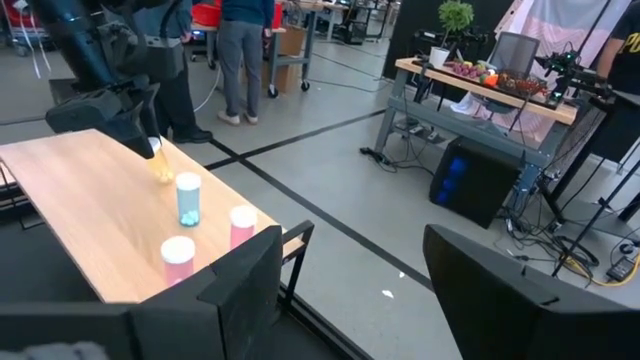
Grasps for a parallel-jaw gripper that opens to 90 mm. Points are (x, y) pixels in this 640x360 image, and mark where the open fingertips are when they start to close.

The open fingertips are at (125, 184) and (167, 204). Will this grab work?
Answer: No

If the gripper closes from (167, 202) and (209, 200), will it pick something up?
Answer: Yes

